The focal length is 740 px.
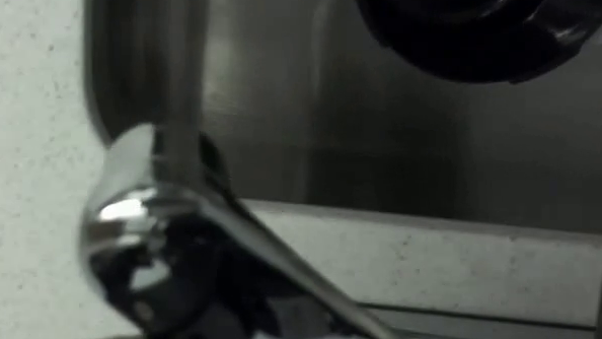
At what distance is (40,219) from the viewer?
267mm

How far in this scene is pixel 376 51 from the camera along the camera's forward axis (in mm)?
360

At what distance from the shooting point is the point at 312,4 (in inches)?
13.39

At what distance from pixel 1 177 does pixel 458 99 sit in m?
0.230

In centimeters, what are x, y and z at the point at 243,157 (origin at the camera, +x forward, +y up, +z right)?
(35.0, 0.5, -2.7)

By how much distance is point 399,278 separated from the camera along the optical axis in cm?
28.5

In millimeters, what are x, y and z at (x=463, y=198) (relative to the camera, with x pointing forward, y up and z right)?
(400, -16, 86)

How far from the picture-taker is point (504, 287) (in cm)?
28.7

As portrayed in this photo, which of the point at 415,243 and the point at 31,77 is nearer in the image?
the point at 31,77

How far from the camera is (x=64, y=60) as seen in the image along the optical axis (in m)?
0.242

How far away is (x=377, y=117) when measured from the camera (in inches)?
14.77

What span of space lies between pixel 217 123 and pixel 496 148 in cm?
15.2

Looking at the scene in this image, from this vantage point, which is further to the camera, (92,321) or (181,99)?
(181,99)

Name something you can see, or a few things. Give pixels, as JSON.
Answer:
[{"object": "spout", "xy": [300, 269]}]

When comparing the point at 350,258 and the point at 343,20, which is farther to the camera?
the point at 343,20

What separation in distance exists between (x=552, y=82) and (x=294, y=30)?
0.146m

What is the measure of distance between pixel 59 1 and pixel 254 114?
13.5cm

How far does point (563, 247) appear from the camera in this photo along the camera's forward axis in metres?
0.281
